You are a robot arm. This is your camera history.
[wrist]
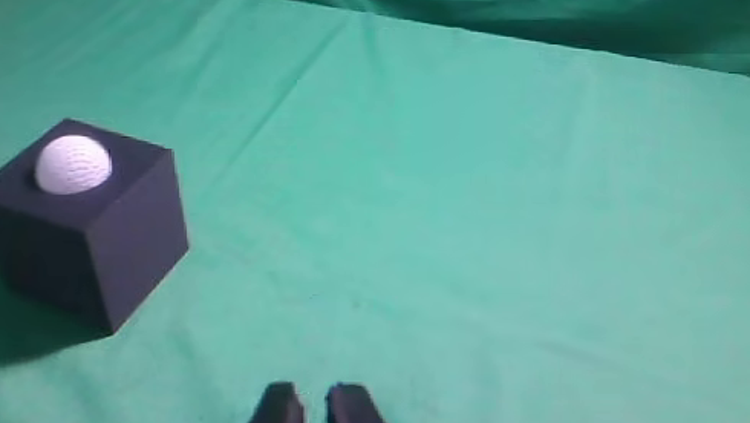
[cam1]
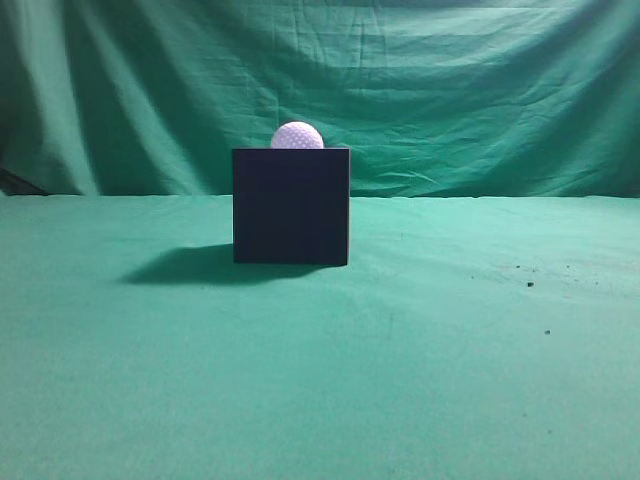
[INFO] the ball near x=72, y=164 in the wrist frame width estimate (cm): 4.0
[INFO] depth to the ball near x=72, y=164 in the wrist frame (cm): 41.7
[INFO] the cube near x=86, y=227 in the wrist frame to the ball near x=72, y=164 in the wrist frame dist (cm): 4.4
